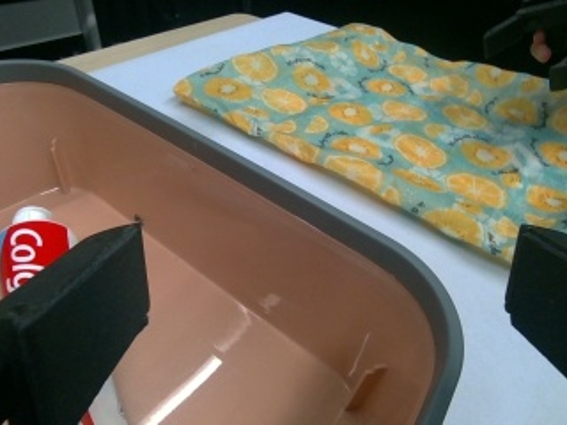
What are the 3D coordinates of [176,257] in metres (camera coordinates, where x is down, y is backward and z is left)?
(0.027, -0.232, 0.064)

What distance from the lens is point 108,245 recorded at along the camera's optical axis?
0.246ft

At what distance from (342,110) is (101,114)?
24.4 cm

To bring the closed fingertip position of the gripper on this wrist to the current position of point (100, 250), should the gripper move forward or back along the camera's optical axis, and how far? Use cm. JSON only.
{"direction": "back", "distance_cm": 3.9}

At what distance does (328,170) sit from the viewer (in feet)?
1.045

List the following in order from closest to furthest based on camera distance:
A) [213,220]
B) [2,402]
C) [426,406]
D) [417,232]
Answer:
[2,402] < [426,406] < [213,220] < [417,232]

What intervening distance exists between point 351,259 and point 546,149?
0.302 metres

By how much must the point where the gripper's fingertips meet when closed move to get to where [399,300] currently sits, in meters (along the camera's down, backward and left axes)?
(0.026, -0.030, -0.031)

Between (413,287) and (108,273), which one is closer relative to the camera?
(108,273)

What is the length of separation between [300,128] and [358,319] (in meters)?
0.233

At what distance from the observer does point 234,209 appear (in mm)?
183

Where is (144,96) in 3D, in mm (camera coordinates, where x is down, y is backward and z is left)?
(-116, -383, 138)

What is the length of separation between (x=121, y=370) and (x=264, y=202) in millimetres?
105

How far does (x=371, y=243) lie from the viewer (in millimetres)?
145

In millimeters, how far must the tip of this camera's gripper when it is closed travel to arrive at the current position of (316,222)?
44

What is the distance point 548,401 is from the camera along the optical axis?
0.618 ft

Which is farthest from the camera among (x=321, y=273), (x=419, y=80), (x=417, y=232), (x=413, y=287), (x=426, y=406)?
(x=419, y=80)

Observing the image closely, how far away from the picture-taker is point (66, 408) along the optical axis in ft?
0.206

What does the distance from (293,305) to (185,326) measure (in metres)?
0.059

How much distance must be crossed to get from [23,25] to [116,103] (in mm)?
1724

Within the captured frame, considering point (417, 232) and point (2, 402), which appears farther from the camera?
point (417, 232)

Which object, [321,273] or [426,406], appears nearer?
[426,406]

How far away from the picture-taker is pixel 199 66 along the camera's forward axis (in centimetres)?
44.9

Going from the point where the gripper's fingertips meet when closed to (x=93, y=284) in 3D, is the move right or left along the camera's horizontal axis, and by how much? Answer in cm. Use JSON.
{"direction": "left", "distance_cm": 4.6}

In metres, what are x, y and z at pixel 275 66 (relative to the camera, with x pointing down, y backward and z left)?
(-0.165, -0.432, 0.009)

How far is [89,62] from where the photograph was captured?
476mm

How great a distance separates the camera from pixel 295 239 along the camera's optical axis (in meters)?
0.167
